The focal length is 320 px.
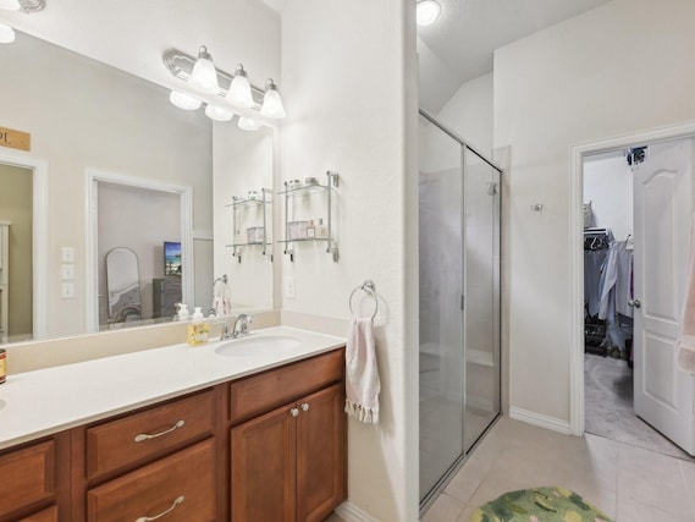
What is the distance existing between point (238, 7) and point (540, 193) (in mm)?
2400

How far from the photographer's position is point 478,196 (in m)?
2.33

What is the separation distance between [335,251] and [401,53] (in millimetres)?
976

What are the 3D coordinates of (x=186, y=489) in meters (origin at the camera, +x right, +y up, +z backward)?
(-0.52, -0.75, -1.09)

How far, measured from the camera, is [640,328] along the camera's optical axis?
2.53 m

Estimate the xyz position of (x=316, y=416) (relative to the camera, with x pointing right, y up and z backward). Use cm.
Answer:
(-14, -71, -149)

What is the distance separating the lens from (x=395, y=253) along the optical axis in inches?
58.2

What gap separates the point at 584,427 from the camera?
2.44 m

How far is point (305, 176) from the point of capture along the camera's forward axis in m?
1.91

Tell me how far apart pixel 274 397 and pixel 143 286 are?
0.84 meters

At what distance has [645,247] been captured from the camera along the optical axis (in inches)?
97.2

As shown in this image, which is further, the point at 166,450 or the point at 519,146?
the point at 519,146

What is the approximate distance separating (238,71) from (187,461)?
1793 millimetres

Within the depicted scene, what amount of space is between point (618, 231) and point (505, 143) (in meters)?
2.91

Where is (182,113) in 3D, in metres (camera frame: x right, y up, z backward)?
(-0.85, 0.77, -1.72)

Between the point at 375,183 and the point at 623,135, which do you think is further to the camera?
the point at 623,135

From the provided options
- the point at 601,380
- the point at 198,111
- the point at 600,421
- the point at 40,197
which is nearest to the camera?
the point at 40,197

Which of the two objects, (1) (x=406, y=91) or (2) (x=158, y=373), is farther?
(1) (x=406, y=91)

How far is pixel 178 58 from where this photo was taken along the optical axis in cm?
164

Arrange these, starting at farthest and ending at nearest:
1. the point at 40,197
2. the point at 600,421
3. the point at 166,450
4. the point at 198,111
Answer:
the point at 600,421 → the point at 198,111 → the point at 40,197 → the point at 166,450

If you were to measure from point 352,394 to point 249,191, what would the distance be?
131cm

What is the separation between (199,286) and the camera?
5.85 ft

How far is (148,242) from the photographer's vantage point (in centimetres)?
161
